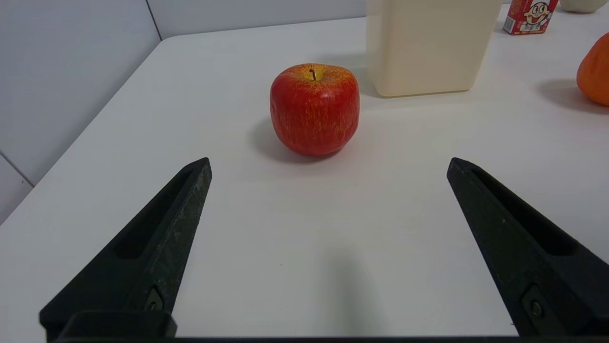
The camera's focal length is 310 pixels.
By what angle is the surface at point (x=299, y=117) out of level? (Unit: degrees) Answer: 81
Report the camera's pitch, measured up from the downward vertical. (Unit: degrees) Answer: 49
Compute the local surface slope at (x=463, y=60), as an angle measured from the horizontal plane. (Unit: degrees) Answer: 85
